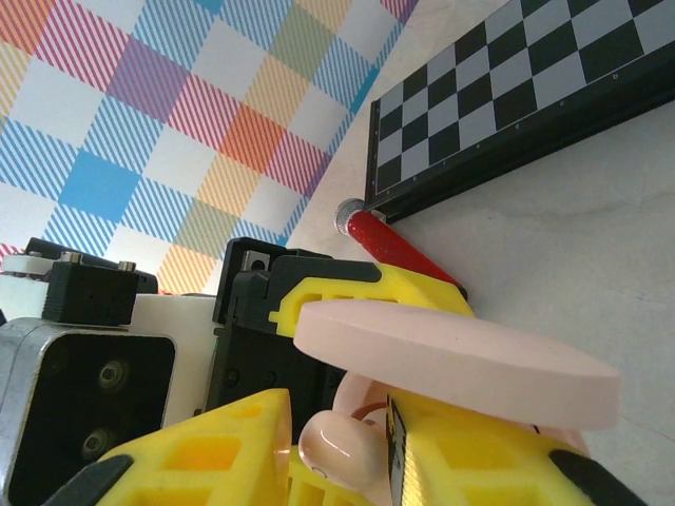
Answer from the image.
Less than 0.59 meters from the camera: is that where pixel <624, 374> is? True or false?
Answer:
true
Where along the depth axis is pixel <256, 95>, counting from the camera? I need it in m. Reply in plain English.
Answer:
Approximately 0.671 meters.
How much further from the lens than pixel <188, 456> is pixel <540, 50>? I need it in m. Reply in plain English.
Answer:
It's 0.310 meters deeper.
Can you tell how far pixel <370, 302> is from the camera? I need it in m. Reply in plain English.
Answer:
About 0.093 meters from the camera.
